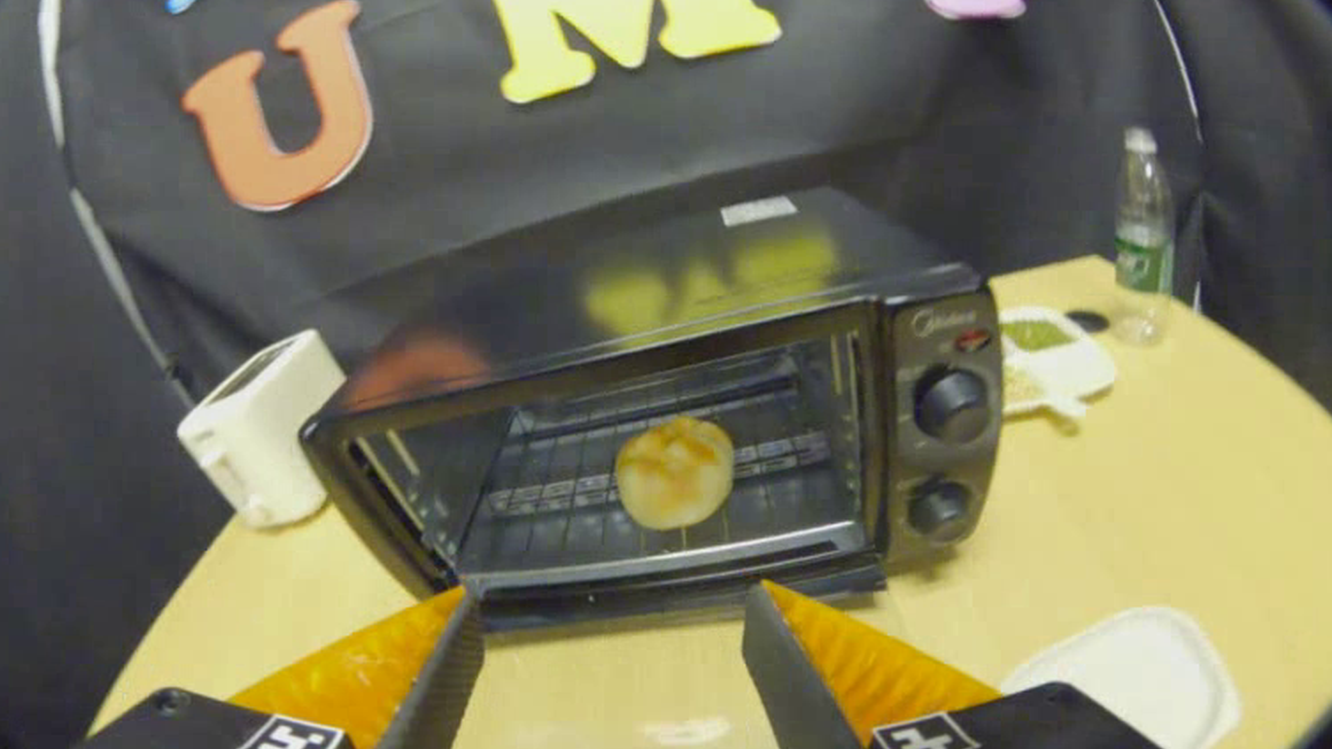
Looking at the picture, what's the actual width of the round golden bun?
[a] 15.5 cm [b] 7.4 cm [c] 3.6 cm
b
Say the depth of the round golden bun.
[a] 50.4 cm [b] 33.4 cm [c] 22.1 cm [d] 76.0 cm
b
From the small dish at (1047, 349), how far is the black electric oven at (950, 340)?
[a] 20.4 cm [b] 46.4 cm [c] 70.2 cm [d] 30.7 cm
d
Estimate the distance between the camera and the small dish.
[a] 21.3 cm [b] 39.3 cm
b
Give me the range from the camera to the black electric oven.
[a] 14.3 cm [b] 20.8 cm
b
